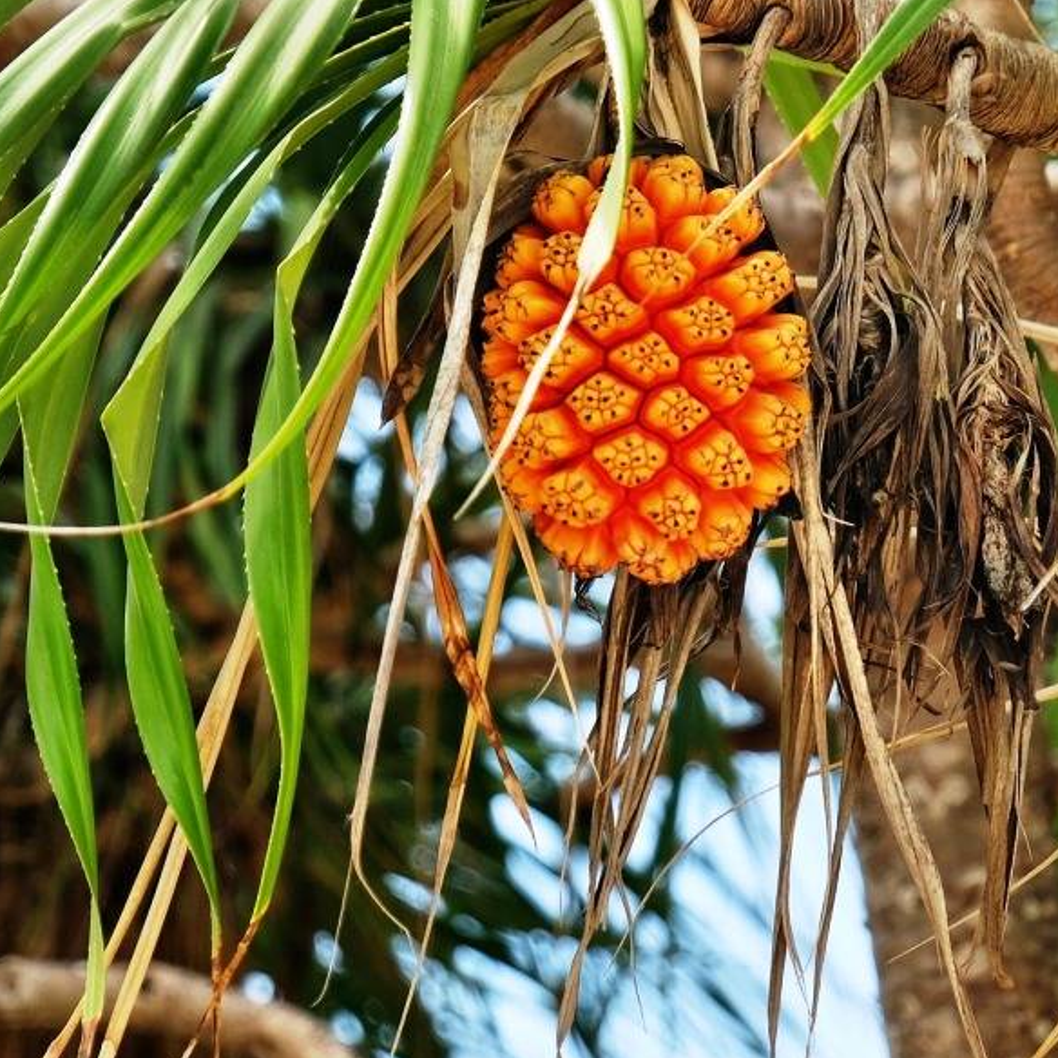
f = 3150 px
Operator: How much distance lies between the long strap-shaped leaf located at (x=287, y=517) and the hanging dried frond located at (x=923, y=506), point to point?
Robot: 0.29 m.
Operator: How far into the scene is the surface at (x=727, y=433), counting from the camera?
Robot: 1.36 m.
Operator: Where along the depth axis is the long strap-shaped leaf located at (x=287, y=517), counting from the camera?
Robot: 1.39 m.
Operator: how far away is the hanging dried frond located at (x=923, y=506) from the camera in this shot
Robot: 1.45 m.
